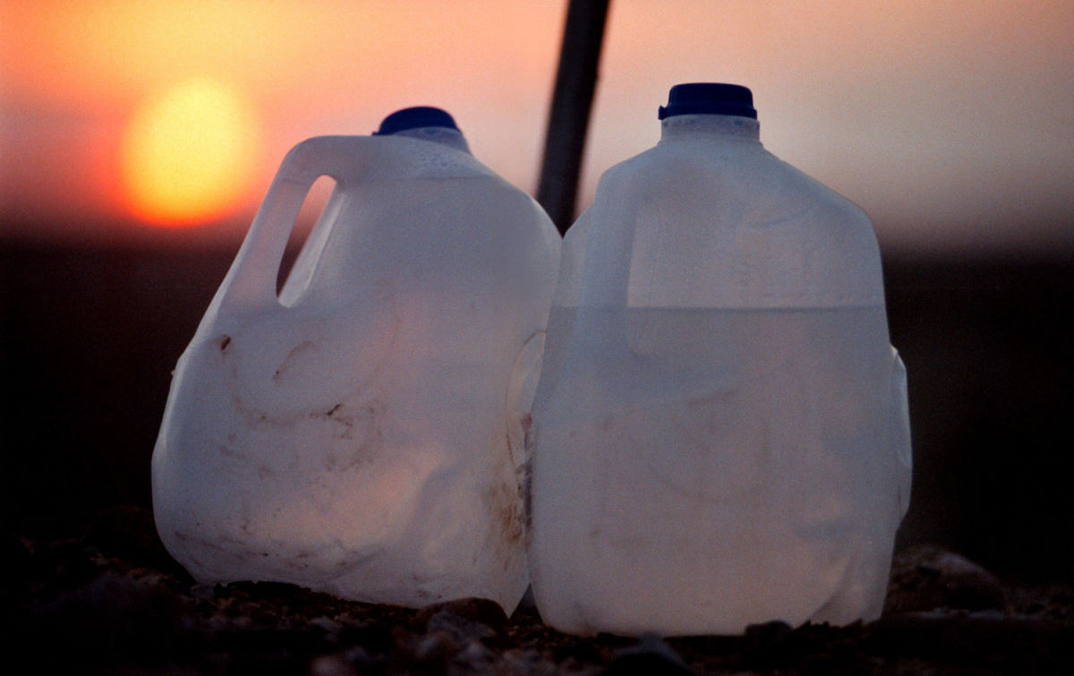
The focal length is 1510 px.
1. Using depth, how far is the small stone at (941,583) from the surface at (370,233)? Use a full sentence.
The direct distance between the small stone at (941,583) and the surface at (370,233) works out to 340 millimeters.
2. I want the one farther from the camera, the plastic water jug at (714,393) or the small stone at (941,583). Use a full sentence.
Comparing the small stone at (941,583) and the plastic water jug at (714,393), the more distant object is the small stone.
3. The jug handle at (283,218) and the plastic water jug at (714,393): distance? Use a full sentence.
The jug handle at (283,218) and the plastic water jug at (714,393) sit about 237 millimeters from each other.
